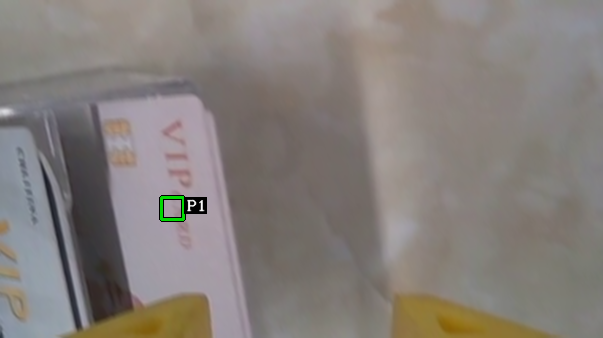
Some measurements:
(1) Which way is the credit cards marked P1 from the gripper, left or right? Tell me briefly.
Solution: Left, no doubt.
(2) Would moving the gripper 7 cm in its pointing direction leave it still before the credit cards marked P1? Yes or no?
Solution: No
